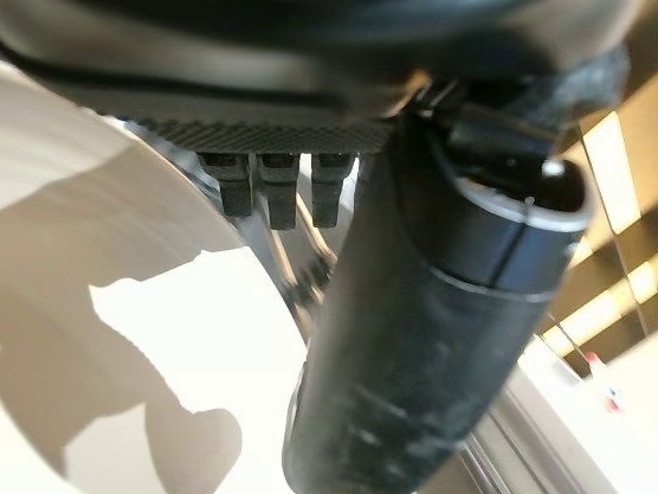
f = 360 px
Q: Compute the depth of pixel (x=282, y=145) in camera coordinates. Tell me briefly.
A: From where the picture was taken, pixel (x=282, y=145) is about 83 millimetres away.
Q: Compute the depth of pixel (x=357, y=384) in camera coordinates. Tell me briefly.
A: From where the picture was taken, pixel (x=357, y=384) is about 69 millimetres away.
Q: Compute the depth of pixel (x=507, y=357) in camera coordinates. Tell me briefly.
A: From where the picture was taken, pixel (x=507, y=357) is about 61 millimetres away.
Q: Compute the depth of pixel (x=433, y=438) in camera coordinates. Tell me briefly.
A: From where the picture was taken, pixel (x=433, y=438) is about 70 millimetres away.
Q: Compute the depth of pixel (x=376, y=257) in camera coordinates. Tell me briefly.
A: From where the picture was taken, pixel (x=376, y=257) is about 61 millimetres away.
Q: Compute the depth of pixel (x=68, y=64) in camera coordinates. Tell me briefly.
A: From where the picture was taken, pixel (x=68, y=64) is about 50 millimetres away.
